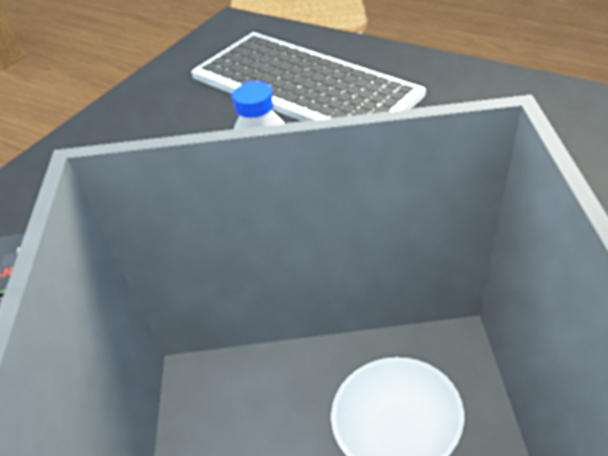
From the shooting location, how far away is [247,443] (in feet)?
1.479

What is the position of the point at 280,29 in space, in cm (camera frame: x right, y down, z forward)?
(-3.5, -31.0, 94.5)

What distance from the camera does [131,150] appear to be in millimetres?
368

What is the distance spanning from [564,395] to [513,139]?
16.5cm

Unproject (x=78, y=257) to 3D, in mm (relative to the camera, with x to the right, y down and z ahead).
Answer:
(-136, 18, 363)

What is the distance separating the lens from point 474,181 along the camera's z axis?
0.404 m

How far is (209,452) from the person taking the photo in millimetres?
449

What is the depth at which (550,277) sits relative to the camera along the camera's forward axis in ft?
1.135

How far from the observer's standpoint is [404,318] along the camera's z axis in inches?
20.01

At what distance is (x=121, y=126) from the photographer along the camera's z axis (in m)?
0.791

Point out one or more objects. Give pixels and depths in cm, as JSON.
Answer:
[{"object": "bowl", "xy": [397, 417], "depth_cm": 42.0}, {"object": "keyboard", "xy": [306, 80], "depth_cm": 80.2}]

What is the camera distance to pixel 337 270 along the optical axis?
45.8 centimetres
